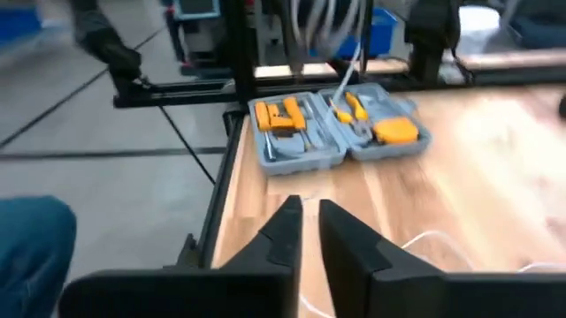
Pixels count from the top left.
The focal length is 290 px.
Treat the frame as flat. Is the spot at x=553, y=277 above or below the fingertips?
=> The spot at x=553, y=277 appears below the fingertips in the frame.
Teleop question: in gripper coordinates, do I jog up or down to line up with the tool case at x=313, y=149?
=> Move the gripper down.
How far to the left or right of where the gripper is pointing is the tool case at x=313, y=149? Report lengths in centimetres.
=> Roughly 3.0 cm to the right.
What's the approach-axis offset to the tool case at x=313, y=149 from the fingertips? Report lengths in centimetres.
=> Something like 29.1 cm.
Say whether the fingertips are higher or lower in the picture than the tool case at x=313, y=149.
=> The fingertips are lower in the picture.
